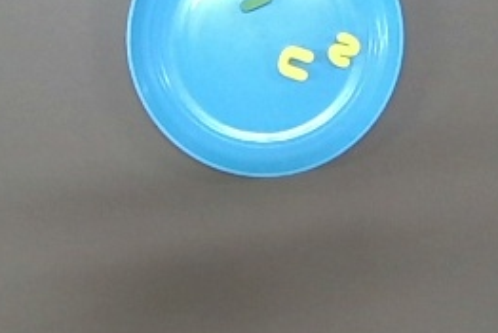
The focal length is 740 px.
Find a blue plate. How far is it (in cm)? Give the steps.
Location: (267, 25)
Opposite edges: (128, 38), (402, 38)
Size in the image = 402 - 128 = 274 px
Actual size ≈ 19.6 cm
Distance from the camera = focal length × actual size / size in the image = 740 × 19.6 / 274 = 52.9 cm
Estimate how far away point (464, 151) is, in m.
0.560
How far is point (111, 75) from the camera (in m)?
0.554
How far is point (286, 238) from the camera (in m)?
0.570
